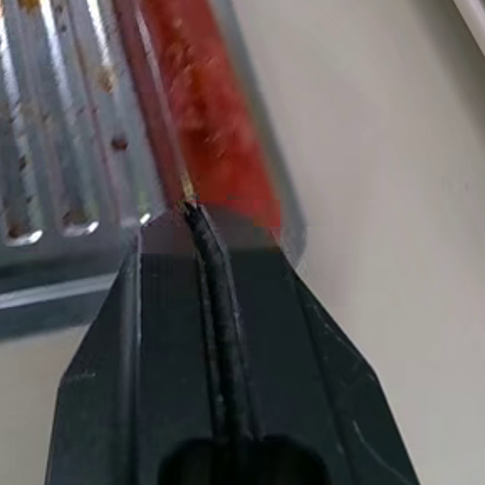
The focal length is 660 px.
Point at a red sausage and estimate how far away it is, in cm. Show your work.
Pixel: (212, 114)
Opposite edges: (159, 73), (225, 52)
Apparent size = √((225 − 159)² + (73 − 52)²) = 69 px
Real size ≈ 1.8 cm
Depth = focal length × real size ÷ apparent size = 660 × 1.8 ÷ 69 = 17.2 cm
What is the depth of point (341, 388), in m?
0.06
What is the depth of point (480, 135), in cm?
21.5
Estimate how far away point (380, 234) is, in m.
0.20
